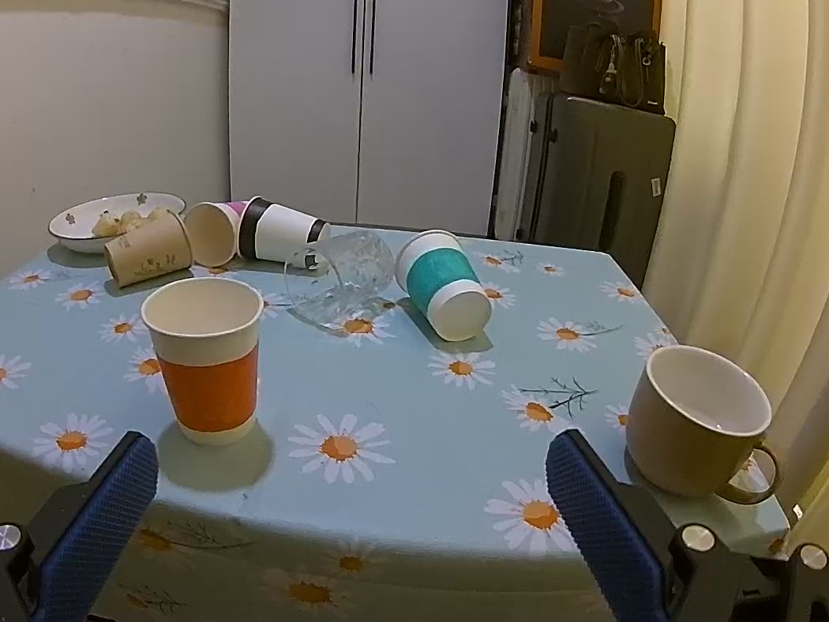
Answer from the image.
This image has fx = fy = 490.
At what distance from the camera does the teal-banded cup appear?
1: 229 millimeters 2: 772 millimeters 3: 421 millimeters
3
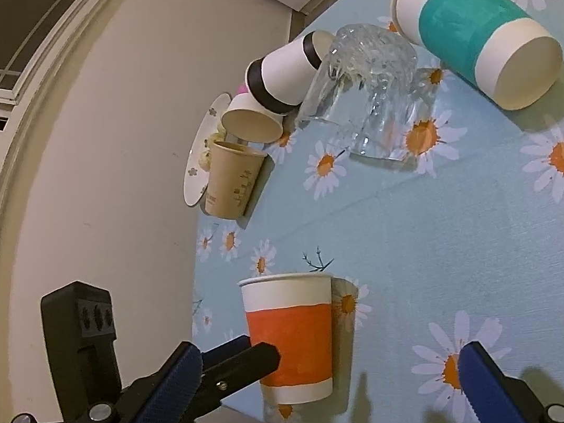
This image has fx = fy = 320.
At what distance from the camera does the brown paper cup at 235,164 appear?
1: 578 millimeters 2: 348 millimeters
2
